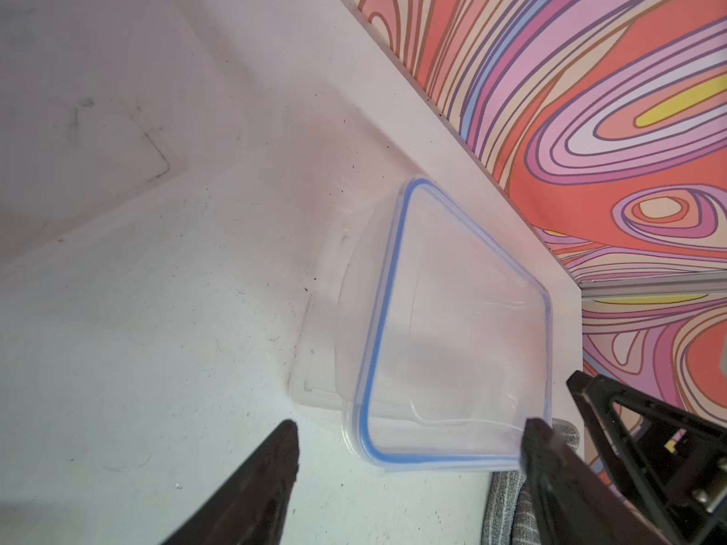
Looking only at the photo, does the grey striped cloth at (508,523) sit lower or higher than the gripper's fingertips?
The grey striped cloth at (508,523) is lower in the photo.

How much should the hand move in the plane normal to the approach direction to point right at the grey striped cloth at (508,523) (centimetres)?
You'd move 10.8 cm to the right and 30.5 cm down.

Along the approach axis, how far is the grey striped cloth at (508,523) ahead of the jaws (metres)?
I'd say 0.121 m.

